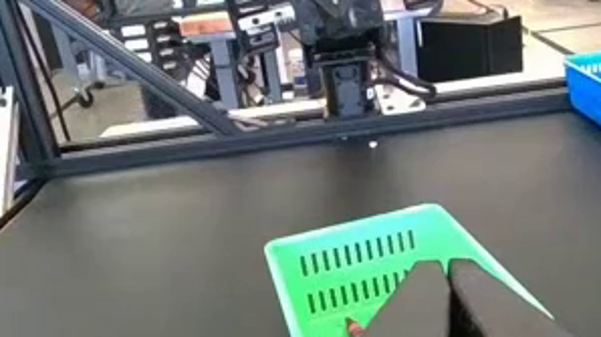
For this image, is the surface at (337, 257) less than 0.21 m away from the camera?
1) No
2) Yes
1
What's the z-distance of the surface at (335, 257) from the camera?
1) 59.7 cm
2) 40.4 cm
2
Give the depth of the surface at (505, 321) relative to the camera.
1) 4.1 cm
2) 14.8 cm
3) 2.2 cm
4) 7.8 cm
4
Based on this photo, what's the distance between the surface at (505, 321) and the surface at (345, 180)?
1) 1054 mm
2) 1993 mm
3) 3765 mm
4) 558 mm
4
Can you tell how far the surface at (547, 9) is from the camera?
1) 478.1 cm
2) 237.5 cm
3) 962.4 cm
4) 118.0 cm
1
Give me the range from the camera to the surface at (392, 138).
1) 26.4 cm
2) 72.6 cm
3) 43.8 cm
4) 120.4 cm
2
